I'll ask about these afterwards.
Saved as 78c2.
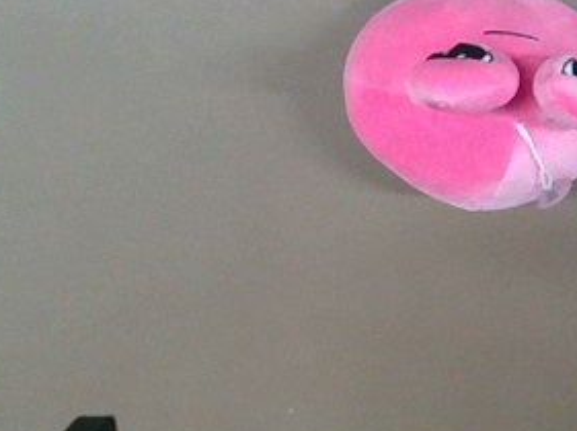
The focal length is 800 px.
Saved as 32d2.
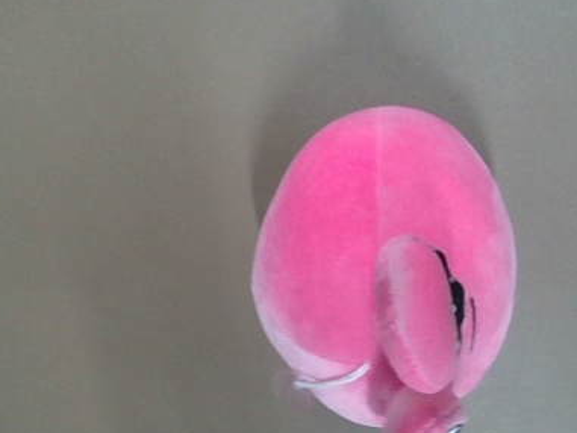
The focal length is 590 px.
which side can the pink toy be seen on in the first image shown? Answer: right
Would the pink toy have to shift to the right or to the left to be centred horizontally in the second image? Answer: left
